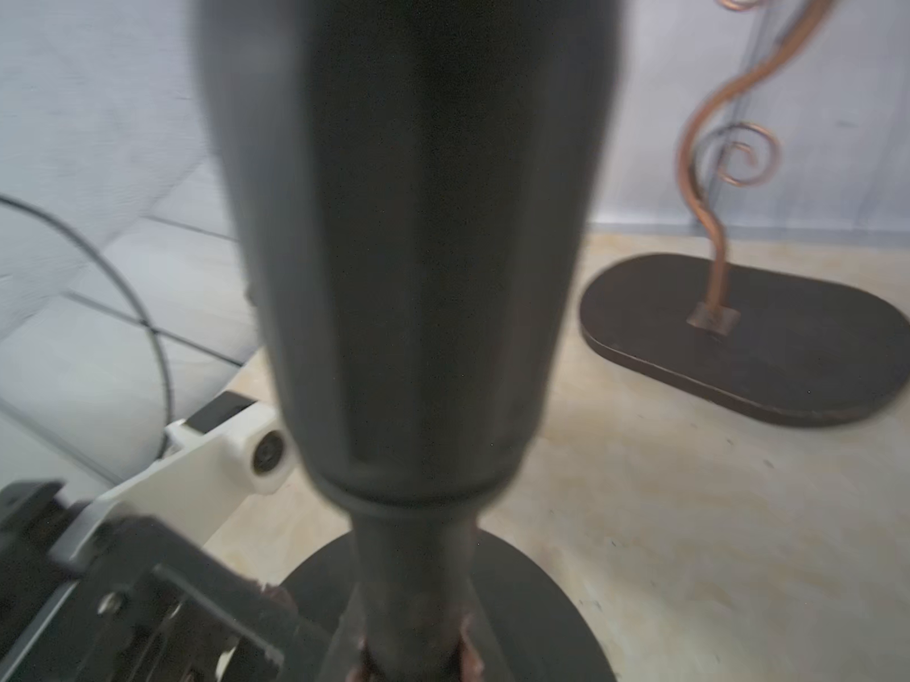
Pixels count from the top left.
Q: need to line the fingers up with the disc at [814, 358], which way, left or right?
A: right
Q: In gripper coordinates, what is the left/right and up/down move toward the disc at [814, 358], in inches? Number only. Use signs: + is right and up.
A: [10.7, -1.0]
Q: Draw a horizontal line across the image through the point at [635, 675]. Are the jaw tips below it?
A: no
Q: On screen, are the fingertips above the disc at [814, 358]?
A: no
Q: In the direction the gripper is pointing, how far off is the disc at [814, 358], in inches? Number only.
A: 6.9
